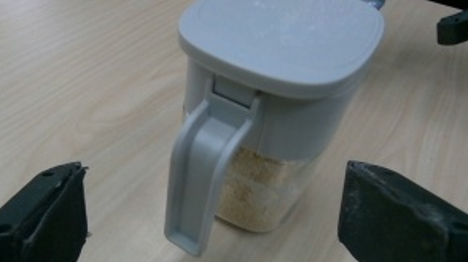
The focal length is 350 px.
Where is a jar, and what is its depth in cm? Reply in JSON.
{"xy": [271, 100], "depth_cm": 13.0}
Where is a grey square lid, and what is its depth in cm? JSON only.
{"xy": [282, 29], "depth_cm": 13.8}
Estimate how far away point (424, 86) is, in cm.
32.4
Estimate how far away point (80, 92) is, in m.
0.284
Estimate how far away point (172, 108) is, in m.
0.278
